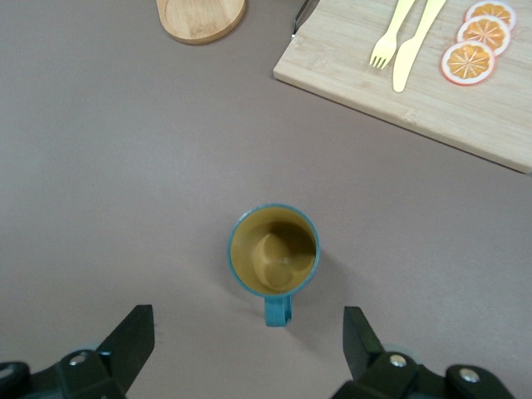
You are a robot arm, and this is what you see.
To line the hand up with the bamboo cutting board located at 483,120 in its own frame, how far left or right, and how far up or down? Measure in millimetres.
right 258 mm, up 140 mm
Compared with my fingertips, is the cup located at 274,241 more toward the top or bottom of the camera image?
top
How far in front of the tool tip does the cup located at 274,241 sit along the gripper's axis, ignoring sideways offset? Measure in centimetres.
21.7 cm
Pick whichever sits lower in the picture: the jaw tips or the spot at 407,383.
the spot at 407,383
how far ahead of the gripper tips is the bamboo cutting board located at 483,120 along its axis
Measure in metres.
0.219 m
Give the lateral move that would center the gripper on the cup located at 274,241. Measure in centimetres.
right 1.7 cm
